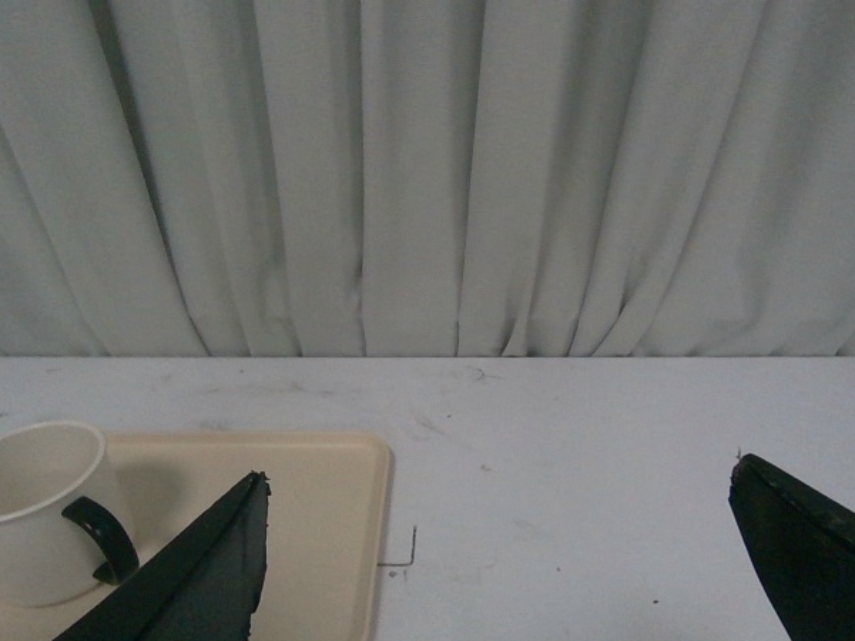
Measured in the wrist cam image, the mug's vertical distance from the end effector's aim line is eighteen centimetres down.
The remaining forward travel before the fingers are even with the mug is sixteen centimetres.
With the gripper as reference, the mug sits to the left.
